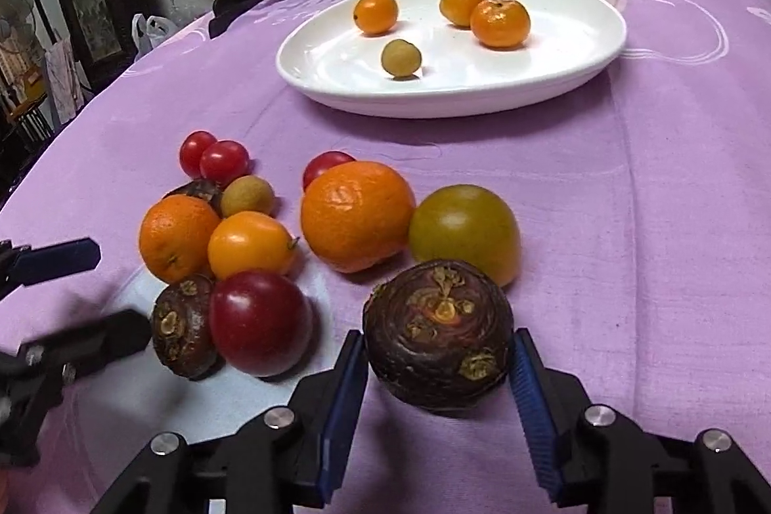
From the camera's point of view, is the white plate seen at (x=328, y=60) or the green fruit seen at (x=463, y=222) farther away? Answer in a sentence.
The more distant is the white plate.

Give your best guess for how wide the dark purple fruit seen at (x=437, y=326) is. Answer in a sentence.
I'd estimate 42 mm.

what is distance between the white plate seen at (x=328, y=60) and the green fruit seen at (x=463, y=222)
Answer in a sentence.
It comes to 230 mm.

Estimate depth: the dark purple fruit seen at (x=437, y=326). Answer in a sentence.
It's roughly 105 mm from the lens.

